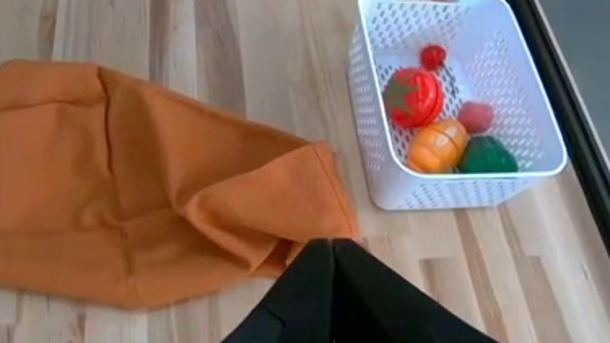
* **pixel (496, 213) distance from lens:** 19 in
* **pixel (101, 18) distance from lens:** 20 in
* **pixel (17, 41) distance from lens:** 19 in
